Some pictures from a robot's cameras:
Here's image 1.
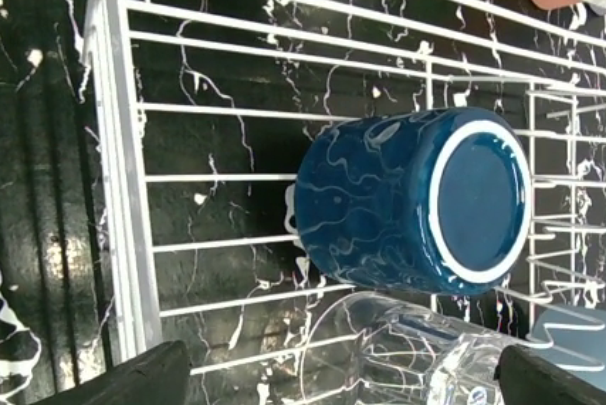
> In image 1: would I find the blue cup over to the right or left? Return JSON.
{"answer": "right"}
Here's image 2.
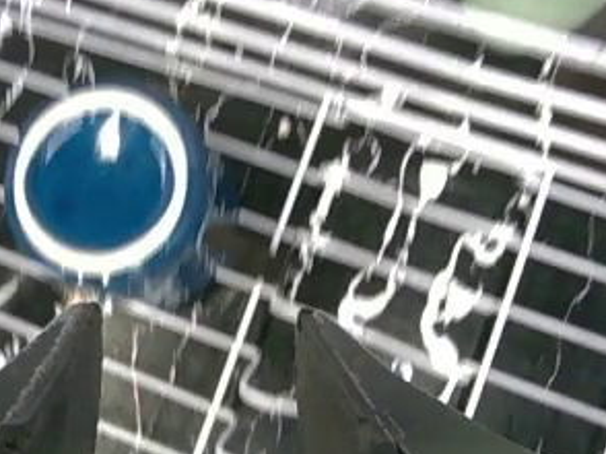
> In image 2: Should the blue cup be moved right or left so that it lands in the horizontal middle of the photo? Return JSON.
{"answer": "right"}
